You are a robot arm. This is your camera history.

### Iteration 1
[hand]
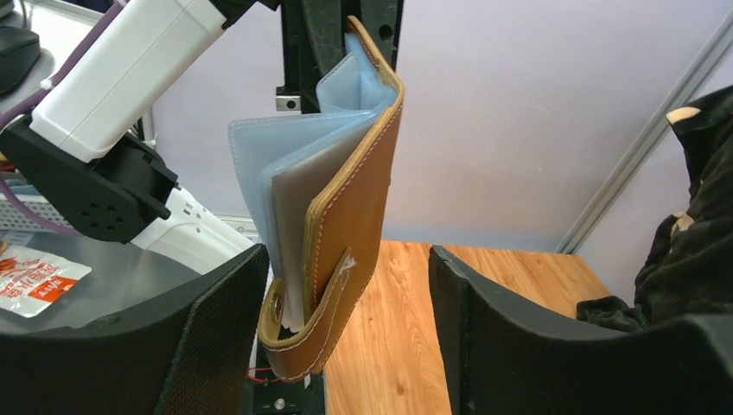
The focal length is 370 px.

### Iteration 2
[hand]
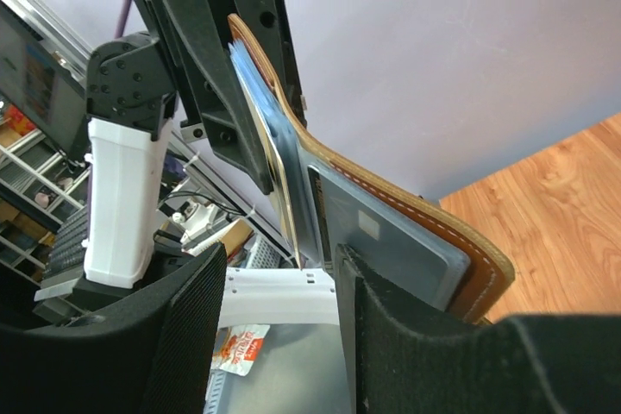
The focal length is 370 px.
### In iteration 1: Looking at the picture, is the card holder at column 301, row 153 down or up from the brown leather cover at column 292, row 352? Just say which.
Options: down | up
up

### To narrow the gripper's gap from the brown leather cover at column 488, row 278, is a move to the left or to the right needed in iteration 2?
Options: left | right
right

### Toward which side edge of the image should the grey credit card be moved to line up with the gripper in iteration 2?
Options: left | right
left

